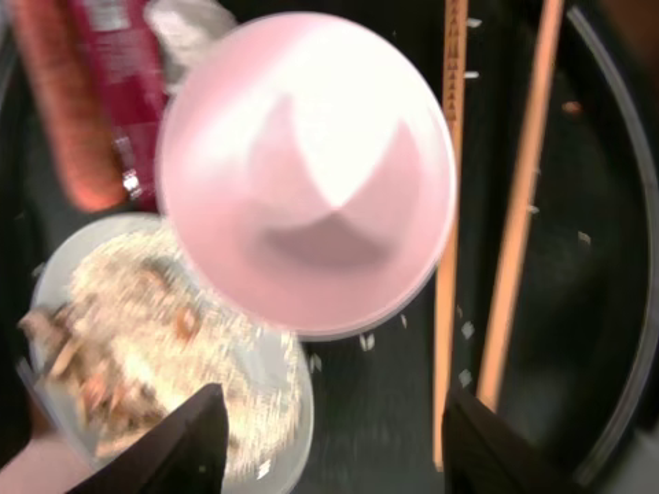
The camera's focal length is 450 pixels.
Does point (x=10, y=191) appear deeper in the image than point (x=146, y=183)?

Yes

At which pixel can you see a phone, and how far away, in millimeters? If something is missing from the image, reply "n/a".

n/a

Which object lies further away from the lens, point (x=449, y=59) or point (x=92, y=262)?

Point (x=92, y=262)

